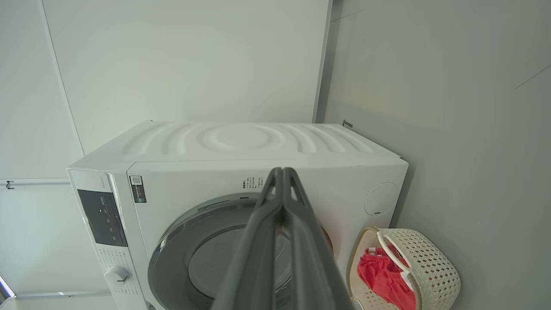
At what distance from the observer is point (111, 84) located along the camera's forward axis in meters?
0.82

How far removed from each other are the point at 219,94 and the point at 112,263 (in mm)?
705

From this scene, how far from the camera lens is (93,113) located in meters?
0.86

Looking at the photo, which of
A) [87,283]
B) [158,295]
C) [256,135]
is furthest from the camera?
[87,283]

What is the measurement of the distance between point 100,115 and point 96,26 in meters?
0.33

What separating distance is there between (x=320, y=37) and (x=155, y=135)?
740 millimetres

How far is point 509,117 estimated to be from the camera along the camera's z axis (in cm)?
33.4

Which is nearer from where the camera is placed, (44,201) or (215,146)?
(215,146)

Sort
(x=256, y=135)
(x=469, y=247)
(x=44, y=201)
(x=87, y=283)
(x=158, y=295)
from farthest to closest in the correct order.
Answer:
(x=87, y=283)
(x=44, y=201)
(x=256, y=135)
(x=158, y=295)
(x=469, y=247)

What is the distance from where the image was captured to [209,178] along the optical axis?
0.45 meters

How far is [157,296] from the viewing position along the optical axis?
1.575 feet

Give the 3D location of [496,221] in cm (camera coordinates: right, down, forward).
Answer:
(40.3, 9.1, 36.4)

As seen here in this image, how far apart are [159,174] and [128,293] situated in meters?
0.36

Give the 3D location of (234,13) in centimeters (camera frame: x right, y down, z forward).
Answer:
(-15.0, -59.6, 77.9)

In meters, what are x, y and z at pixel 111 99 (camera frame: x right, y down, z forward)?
(-0.667, -0.298, 0.845)

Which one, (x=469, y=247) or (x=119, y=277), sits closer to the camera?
(x=469, y=247)

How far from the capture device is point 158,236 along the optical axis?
468 millimetres

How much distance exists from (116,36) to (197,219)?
799 millimetres

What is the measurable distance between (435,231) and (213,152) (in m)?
0.56

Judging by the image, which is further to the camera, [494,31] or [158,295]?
[158,295]

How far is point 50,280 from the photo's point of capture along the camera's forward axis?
1159 mm

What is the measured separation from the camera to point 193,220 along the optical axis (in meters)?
0.44

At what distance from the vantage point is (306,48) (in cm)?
87.1
